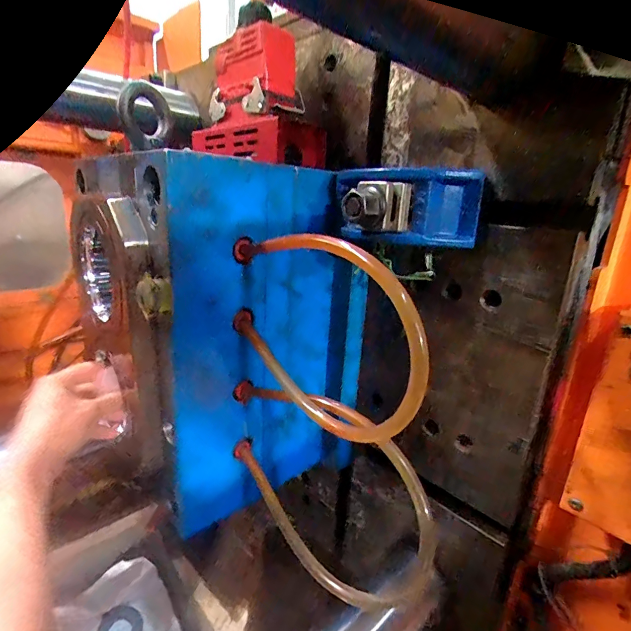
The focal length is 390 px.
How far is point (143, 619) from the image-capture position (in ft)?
2.450

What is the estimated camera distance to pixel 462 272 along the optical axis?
1.093 ft

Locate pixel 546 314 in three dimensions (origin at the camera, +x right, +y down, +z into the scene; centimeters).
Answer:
(17.7, -0.1, 29.6)

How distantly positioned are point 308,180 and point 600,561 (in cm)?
41.5

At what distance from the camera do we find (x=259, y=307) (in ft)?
1.164

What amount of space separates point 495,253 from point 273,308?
0.650ft

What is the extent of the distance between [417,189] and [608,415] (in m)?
0.216

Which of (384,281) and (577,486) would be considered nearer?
(384,281)

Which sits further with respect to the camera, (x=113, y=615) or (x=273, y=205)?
(x=113, y=615)

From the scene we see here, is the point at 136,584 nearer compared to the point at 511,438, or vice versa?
the point at 511,438

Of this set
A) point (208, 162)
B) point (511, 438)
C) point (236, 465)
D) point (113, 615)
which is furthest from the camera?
point (113, 615)

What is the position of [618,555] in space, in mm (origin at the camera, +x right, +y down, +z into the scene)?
(248, 196, 316)

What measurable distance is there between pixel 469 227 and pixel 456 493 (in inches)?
10.10

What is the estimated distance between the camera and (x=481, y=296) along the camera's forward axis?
32.8 cm

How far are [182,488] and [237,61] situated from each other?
427 millimetres

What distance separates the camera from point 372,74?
36.8 centimetres

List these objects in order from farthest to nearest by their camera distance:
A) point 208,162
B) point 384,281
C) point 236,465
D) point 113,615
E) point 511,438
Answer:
point 113,615 > point 236,465 > point 511,438 > point 208,162 > point 384,281

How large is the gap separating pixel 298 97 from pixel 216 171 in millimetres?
171

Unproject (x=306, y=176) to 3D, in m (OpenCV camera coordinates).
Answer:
(-0.008, -0.127, 0.353)

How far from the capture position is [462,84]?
309 mm

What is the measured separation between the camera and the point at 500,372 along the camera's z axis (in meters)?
0.334

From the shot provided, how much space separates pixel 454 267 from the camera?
0.336 m

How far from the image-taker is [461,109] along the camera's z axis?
32.0 centimetres
